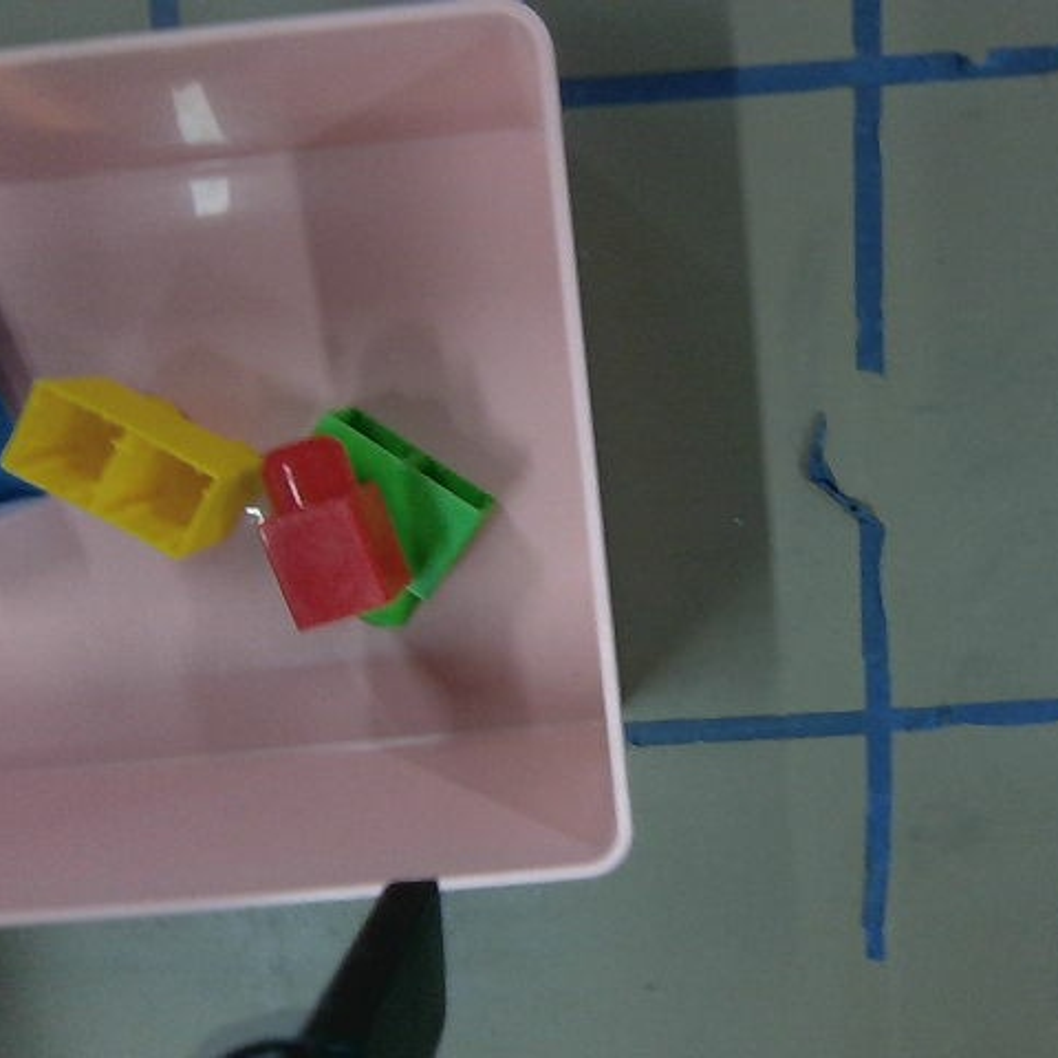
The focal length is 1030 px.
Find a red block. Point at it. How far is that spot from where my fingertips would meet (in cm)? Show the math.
Where the fingertips would meet: pixel (747, 898), depth ≈ 16.0 cm
Red block: pixel (327, 534), depth ≈ 31.9 cm
Ahead = object depth − fingertip depth = 31.9 − 16.0 = 15.9 cm
Right of the fingertips ≈ -11.9 cm
Down from the fingertips ≈ -5.6 cm
Distance = √(ahead² + right² + down²) = √(15.9² + (-11.9)² + (-5.6)²) = 20.6 cm
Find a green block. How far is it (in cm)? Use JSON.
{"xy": [439, 508], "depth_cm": 34.8}
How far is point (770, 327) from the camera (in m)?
0.371
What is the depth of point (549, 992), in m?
0.419
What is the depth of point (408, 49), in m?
0.280
